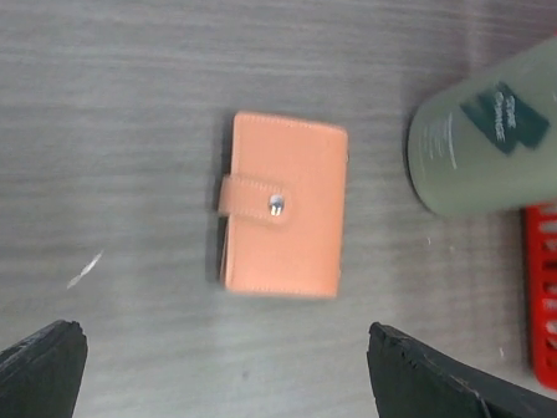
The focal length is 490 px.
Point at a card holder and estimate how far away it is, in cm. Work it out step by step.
Location: (282, 188)
Opposite edges: (275, 293), (287, 117)
Size in pixels = sqrt((287 - 275)^2 + (293 - 117)^2) = 176 px
True size: about 10.5 cm
Distance = focal length * true size / size in pixels = 490 * 10.5 / 176 = 29.2 cm
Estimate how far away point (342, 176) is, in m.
0.302
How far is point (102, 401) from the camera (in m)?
0.270
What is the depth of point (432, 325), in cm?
34.6
